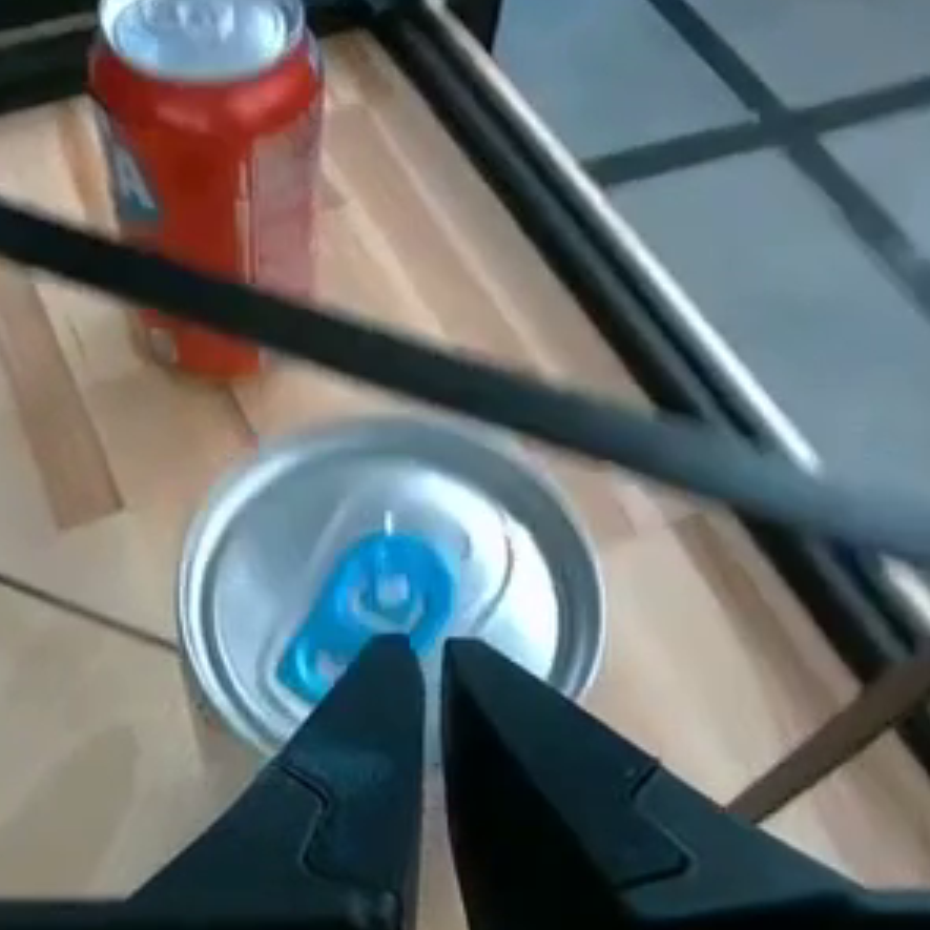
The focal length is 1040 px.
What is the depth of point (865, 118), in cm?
180.3
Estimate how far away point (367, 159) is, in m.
0.429
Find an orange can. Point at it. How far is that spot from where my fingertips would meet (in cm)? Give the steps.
Where the fingertips would meet: pixel (448, 697), depth ≈ 10.9 cm
Orange can: pixel (203, 67), depth ≈ 26.9 cm
Forward = object depth - fingertip depth = 26.9 - 10.9 = 16.0 cm
Right of the fingertips ≈ -4.8 cm
Down from the fingertips ≈ -13.7 cm
Distance = √(forward² + right² + down²) = √(16.0² + (-4.8)² + (-13.7)²) = 21.6 cm
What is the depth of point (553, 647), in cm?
12.3
